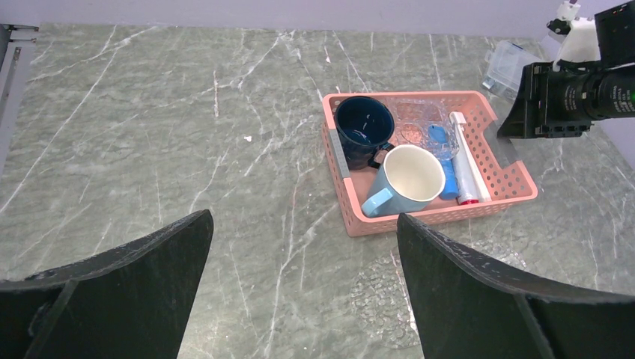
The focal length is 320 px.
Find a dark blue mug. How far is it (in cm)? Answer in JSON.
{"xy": [365, 123], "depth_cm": 51.4}
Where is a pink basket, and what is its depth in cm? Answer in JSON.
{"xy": [512, 188], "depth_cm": 50.9}
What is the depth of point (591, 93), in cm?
36.7
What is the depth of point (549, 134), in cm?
42.5
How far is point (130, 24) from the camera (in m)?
0.589
